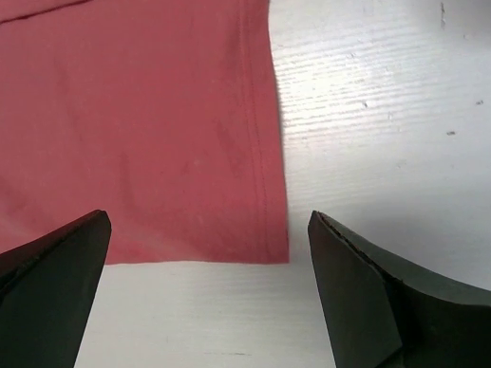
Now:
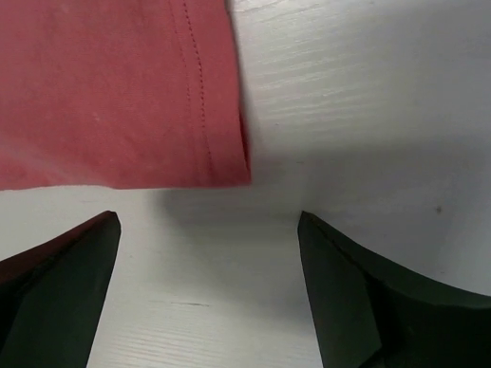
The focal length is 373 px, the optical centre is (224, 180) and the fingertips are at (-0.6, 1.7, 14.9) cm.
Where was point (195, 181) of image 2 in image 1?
[258, 259]
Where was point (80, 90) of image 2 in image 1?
[194, 204]
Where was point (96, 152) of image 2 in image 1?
[198, 240]
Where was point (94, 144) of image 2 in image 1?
[197, 235]
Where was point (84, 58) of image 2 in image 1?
[200, 187]
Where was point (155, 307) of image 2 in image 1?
[208, 357]
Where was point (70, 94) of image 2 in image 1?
[186, 206]
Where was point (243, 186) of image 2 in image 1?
[285, 263]
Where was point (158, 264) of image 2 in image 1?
[215, 319]
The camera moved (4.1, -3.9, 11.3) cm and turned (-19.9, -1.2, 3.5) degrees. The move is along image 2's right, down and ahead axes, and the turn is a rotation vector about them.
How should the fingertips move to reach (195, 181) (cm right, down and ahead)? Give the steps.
Same point in image 1: (258, 259)
Lens distortion: small
Corrected for the turn = (258, 259) rotated by (19.9, 1.2, -3.5) degrees = (266, 126)
Shift in x = 266 - 195 = 71 px
Pixels from centre = 266 - 224 = 42 px
Depth = (focal length * move right - pixels from centre * move ahead) / shift = (373 * 4.1 - 42 * 11.3) / 71 = (1529.3 - 474.6) / 71 = 1054.7 / 71 = 14.9 cm
Right of the camera = (x - centre x) * depth / focal length = (195 - 224) * 14.9 / 373 = -1.2 cm
Down from the camera = (y - centre y) * depth / focal length = (181 - 180) * 14.9 / 373 = 0.0 cm
Offset = (right, down, depth) - fingertips = (-1.2, 0.0, 14.9) - (-0.6, 1.7, 14.9) = (-0.6, -1.7, 0.0) cm
Would the fingertips close on that exact spot? maybe
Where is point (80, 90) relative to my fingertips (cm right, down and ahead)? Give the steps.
Same point in image 1: (194, 204)
Lens distortion: small
Corrected for the turn = (194, 204) rotated by (19.9, 1.2, -3.5) degrees = (198, 73)
Shift in x = 198 - 80 = 118 px
Pixels from centre = 198 - 224 = -26 px
Depth = (focal length * move right - pixels from centre * move ahead) / shift = (373 * 4.1 - (-26) * 11.3) / 118 = (1529.3 - (-293.8)) / 118 = 1823.1 / 118 = 15.4 cm
Right of the camera = (x - centre x) * depth / focal length = (80 - 224) * 15.4 / 373 = -5.9 cm
Down from the camera = (y - centre y) * depth / focal length = (90 - 180) * 15.4 / 373 = -3.7 cm
Offset = (right, down, depth) - fingertips = (-5.9, -3.7, 15.4) - (-0.6, 1.7, 14.9) = (-5.3, -5.4, 0.5) cm
Would the fingertips close on that exact spot? no
